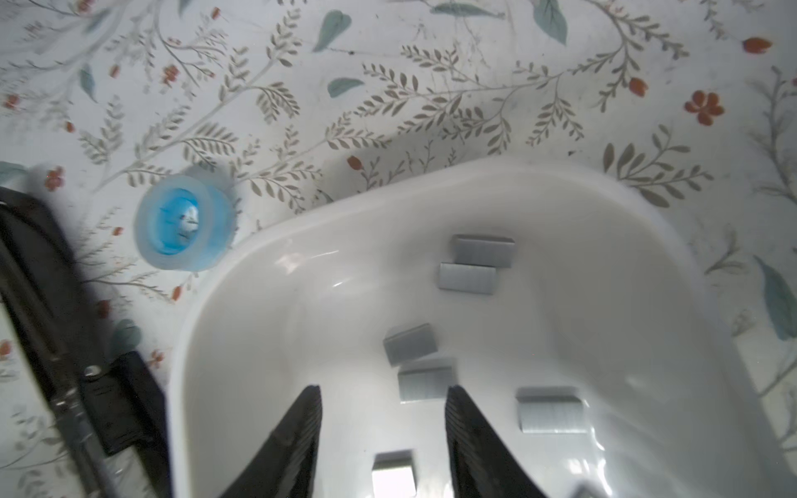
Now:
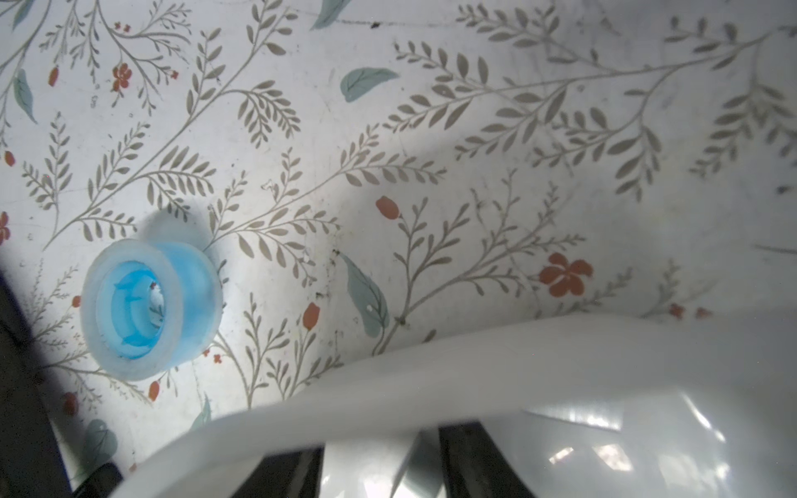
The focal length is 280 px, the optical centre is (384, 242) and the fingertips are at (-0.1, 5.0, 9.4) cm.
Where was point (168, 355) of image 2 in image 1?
[198, 252]
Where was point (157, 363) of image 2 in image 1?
[190, 257]
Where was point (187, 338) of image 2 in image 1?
[210, 245]
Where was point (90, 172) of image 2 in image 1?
[138, 137]
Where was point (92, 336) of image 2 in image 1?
[142, 241]
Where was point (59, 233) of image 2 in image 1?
[107, 181]
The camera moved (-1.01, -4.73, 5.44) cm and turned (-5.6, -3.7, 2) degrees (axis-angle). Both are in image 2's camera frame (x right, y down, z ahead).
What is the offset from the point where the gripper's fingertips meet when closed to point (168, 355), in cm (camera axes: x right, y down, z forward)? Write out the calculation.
Match in image 1: (198, 252)
Lens distortion: small
Corrected for the turn = (198, 252) rotated by (5.6, 3.7, -2) degrees = (223, 231)
Disparity in y = 231 - 355 = -124 px
Pixels from centre = 231 - 242 = -11 px
Depth = (focal length · move down - pixels from centre · move ahead) / disparity = (280 · (-4.73) - (-11) · 5.44) / (-124) = (-1324.4 - (-59.84)) / (-124) = -1264.56 / (-124) = 10.2 cm
Right of the camera ≈ -7.9 cm
Down from the camera ≈ 3.9 cm
From the fingertips = (right, down, depth) - fingertips = (-7.9, 3.9, 10.2) - (-0.1, 5.0, 9.4) = (-7.8, -1.1, 0.8) cm
Would closing now pinch that exact spot? no
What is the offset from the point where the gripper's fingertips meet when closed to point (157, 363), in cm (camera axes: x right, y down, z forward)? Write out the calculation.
Match in image 1: (190, 257)
Lens distortion: small
Corrected for the turn = (190, 257) rotated by (5.6, 3.7, -2) degrees = (216, 236)
Disparity in y = 236 - 363 = -127 px
Pixels from centre = 236 - 242 = -6 px
Depth = (focal length · move down - pixels from centre · move ahead) / disparity = (280 · (-4.73) - (-6) · 5.44) / (-127) = (-1324.4 - (-32.64)) / (-127) = -1291.76 / (-127) = 10.2 cm
Right of the camera ≈ -8.3 cm
Down from the camera ≈ 4.2 cm
From the fingertips = (right, down, depth) - fingertips = (-8.3, 4.2, 10.2) - (-0.1, 5.0, 9.4) = (-8.2, -0.8, 0.8) cm
Would closing now pinch that exact spot? no
